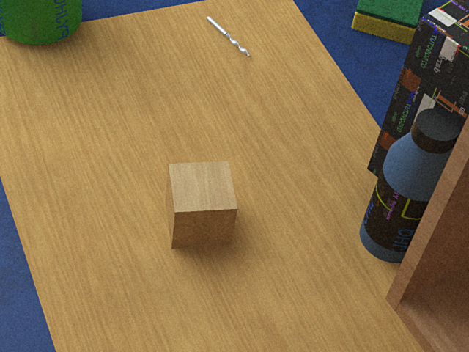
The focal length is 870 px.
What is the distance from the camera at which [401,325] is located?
62.7 cm

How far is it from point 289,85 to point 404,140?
0.20m

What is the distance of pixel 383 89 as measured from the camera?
2.579ft

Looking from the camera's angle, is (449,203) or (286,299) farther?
(286,299)

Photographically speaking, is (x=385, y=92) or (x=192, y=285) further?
(x=385, y=92)

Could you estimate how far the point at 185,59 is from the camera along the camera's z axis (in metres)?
0.78

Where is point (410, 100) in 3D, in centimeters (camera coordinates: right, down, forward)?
(13.1, -5.6, 64.3)

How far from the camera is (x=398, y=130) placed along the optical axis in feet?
2.19

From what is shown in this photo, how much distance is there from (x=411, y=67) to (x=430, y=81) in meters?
0.02

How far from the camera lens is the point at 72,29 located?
0.78m

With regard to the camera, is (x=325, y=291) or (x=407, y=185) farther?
(x=325, y=291)

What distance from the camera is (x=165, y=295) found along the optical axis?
0.62 meters

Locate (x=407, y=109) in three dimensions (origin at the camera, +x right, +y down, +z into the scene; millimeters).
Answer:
(129, -50, 650)

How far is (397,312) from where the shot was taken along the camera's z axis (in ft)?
2.07

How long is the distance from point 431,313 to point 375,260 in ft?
0.20

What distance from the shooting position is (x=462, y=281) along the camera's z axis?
0.64 meters

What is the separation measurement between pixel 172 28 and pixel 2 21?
153mm

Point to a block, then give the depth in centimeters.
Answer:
(200,204), 61.9 centimeters
